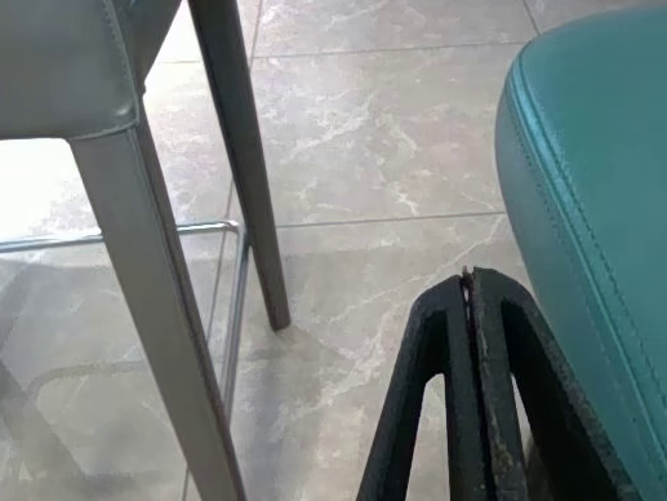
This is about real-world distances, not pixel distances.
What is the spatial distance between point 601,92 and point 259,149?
0.660m

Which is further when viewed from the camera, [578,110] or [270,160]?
[270,160]

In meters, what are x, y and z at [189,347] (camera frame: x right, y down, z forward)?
(-0.099, 0.068, 0.581)

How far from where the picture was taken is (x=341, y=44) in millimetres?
1782

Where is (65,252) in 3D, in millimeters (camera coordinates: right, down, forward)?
(-399, 5, 1289)

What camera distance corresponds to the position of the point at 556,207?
0.287 meters

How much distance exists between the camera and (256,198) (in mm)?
985

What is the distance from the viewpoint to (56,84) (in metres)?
0.460

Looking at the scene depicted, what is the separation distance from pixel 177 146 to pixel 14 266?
1.239 feet

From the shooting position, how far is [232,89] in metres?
0.907

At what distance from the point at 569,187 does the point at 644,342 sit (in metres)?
0.079

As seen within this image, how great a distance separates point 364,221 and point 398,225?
0.053 metres

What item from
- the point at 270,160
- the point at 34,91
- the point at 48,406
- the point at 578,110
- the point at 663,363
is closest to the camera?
the point at 663,363

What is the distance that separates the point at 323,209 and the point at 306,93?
1.267 ft

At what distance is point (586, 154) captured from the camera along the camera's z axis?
0.294 metres

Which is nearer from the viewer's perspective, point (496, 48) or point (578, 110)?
point (578, 110)

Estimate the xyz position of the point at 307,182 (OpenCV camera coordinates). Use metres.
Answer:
(-0.039, -0.109, 1.386)

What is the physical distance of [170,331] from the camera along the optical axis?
0.572 meters

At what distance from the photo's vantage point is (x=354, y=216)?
1.303 metres

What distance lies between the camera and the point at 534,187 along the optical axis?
310 mm

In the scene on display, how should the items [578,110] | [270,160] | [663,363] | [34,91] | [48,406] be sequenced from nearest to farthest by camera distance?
[663,363] → [578,110] → [34,91] → [48,406] → [270,160]

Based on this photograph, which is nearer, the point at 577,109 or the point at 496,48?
the point at 577,109

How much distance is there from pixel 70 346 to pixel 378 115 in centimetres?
70.3
